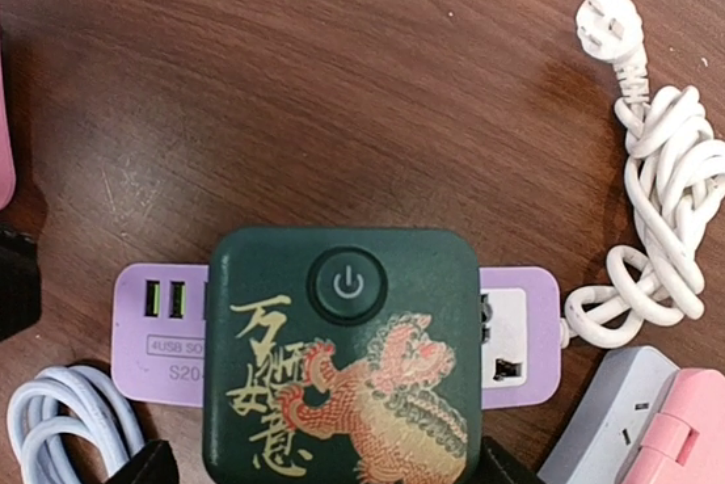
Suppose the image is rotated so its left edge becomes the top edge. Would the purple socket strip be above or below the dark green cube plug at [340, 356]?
above
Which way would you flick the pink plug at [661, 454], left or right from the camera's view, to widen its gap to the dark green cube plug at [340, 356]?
right
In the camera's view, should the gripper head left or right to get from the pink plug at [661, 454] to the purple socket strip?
left
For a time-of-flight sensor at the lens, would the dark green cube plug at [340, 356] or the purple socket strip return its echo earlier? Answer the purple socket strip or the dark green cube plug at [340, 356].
the dark green cube plug
